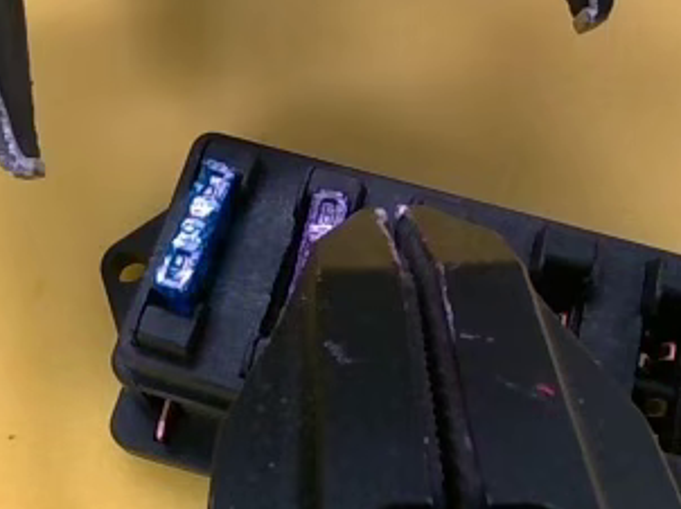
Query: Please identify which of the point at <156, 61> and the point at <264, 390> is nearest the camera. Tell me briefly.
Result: The closer one is the point at <264, 390>.
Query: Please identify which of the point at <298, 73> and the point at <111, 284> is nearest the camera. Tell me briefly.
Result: The closer one is the point at <111, 284>.
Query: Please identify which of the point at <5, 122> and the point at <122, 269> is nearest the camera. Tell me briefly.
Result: The closer one is the point at <5, 122>.
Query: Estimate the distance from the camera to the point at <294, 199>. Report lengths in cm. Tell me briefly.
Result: Somewhere near 12.3 cm.
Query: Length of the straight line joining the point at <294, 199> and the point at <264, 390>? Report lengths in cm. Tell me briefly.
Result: It's about 5.6 cm.
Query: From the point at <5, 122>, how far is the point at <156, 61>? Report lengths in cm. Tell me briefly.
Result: About 5.1 cm.
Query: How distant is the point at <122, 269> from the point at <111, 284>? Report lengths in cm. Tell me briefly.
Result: Roughly 0.3 cm.
